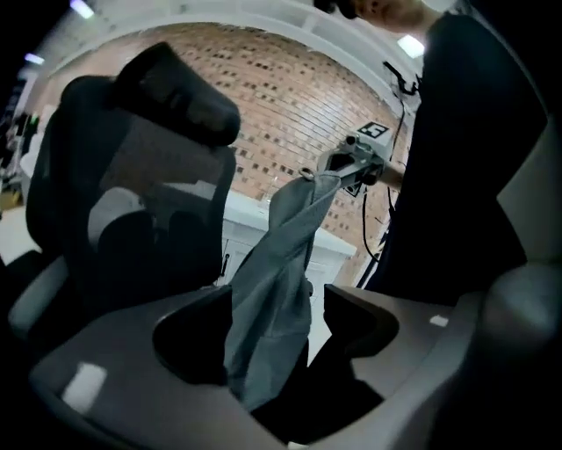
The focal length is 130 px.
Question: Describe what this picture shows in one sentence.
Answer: A fisheye view from a gripper shows a grey cloth held up by another gripper that a person in dark clothes is holding, with a black mesh office chair on the left and a brick wall behind.

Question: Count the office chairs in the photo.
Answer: There is one office chair.

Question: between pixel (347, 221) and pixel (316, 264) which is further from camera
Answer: pixel (347, 221)

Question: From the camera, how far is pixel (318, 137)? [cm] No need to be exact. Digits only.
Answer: 96

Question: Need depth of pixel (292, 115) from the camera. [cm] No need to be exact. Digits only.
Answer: 87

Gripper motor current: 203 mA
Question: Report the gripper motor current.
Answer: The gripper motor current is 203 mA.

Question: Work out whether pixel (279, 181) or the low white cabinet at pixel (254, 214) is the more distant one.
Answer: pixel (279, 181)

